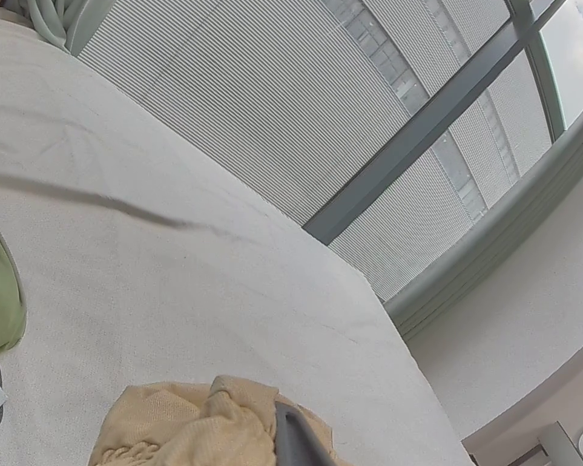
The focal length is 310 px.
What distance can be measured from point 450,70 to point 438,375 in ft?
5.774

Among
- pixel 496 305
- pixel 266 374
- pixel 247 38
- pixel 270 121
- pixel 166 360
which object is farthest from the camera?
pixel 496 305

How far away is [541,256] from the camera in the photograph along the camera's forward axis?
67.66 inches

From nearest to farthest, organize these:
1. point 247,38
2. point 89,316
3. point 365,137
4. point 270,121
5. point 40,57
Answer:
point 89,316, point 40,57, point 247,38, point 270,121, point 365,137

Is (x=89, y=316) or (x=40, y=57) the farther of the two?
(x=40, y=57)

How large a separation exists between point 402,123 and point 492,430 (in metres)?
1.935

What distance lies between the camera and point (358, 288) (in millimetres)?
1389

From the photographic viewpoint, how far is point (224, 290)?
1.735 feet

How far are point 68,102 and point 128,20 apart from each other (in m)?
0.550

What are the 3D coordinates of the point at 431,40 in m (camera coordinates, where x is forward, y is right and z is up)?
(1.263, 0.663, 0.884)

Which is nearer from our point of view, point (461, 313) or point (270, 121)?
point (270, 121)

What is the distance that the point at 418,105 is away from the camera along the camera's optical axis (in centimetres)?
143.7

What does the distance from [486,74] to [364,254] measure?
3.592 ft

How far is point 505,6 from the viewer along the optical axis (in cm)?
125.1

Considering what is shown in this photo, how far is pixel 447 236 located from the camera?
70.55 inches

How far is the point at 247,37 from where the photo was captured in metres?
1.048

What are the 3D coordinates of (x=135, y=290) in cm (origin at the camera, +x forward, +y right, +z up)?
(36.0, -19.5, -7.3)

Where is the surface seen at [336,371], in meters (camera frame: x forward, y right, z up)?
(0.627, 0.100, -0.292)

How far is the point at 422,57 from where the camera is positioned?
4.265 feet

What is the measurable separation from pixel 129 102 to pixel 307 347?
910 mm

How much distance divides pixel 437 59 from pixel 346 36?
1.634 ft

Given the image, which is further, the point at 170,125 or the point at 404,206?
the point at 404,206

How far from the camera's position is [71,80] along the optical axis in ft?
2.138
